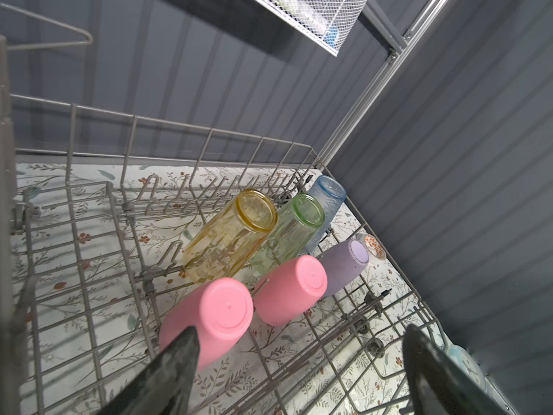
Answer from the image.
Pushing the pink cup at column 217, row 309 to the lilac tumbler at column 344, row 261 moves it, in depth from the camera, farther
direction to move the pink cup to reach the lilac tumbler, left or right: right
